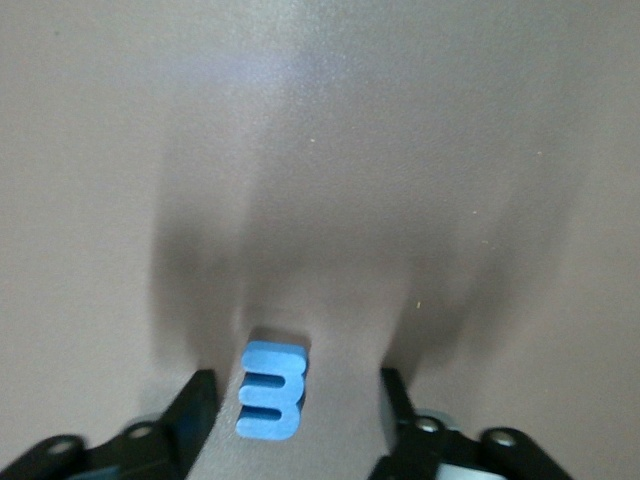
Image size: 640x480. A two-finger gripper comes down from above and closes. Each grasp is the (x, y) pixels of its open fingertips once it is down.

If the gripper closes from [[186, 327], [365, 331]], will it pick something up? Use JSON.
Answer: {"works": false, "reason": "slips"}

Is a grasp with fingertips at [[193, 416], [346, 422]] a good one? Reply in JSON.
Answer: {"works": true}

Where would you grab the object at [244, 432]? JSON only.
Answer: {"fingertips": [[197, 381], [347, 394]]}

